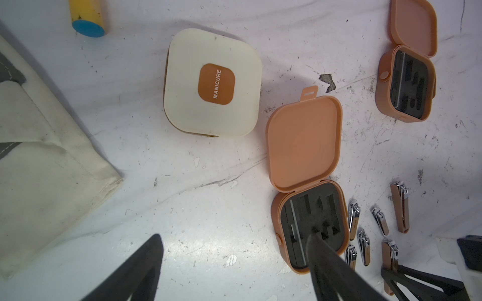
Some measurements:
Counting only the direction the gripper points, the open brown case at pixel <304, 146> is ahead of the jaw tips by 13.6 cm.
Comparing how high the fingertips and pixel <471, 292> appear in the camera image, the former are higher.
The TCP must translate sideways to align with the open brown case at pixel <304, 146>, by 8.7 cm to the right.
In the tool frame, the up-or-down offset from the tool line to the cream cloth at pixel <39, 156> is 0.6 cm up.
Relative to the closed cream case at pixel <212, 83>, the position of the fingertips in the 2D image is lower.
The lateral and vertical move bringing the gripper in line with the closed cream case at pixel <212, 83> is 2.8 cm to the left and 6.3 cm up.
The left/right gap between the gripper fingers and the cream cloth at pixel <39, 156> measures 19.5 cm to the left.
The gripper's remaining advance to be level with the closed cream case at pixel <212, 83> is 13.8 cm.
